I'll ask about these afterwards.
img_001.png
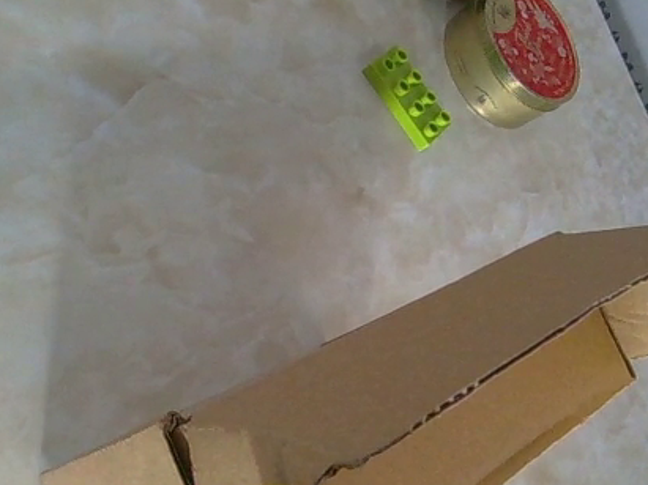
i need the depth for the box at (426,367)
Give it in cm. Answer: around 11.8cm
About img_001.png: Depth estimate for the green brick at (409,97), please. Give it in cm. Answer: around 40.7cm
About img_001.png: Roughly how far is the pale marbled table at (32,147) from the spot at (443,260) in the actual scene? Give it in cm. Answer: around 24.5cm
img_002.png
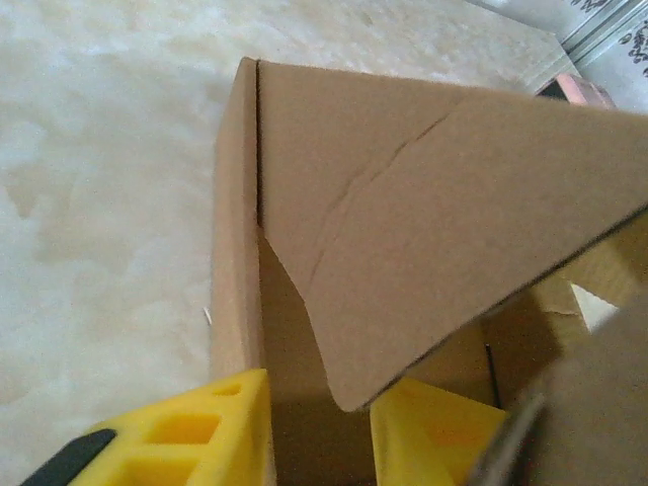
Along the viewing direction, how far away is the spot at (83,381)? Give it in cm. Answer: around 12.5cm
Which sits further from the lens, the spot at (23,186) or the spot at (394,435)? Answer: the spot at (23,186)
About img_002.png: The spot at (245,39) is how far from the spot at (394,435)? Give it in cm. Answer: around 23.2cm
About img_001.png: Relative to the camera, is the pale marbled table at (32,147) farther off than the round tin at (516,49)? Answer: no
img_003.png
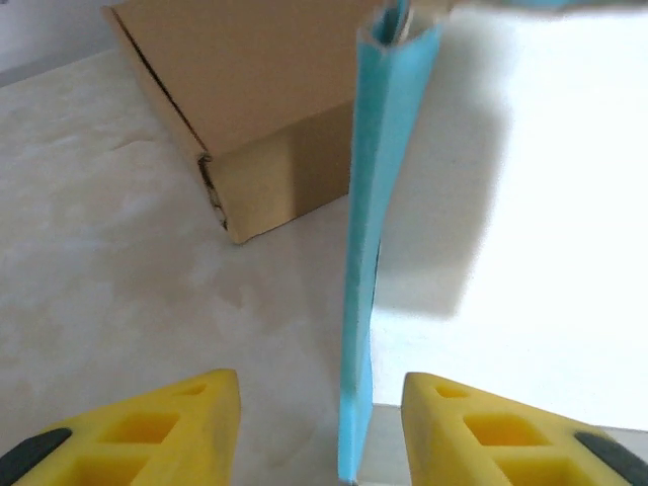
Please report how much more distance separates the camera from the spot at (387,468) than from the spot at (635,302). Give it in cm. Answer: around 4.2cm
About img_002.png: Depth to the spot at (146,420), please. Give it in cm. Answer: around 6.7cm
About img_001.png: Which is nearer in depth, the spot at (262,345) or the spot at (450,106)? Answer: the spot at (262,345)
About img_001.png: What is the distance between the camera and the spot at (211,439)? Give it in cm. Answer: around 11.2cm
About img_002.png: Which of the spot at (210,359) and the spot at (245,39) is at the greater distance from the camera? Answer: the spot at (245,39)
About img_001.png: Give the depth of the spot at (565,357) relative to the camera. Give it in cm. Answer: around 18.6cm
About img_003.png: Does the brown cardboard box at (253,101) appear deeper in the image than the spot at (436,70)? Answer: yes
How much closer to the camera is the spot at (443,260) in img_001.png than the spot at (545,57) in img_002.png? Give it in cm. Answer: 8.6cm
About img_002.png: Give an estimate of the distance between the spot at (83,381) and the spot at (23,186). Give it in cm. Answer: around 7.3cm
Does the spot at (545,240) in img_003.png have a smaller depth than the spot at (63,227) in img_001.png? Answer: yes
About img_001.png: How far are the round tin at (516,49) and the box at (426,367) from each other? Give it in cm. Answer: around 37.3cm
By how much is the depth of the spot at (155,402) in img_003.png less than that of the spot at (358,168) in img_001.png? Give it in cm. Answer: 30.4cm
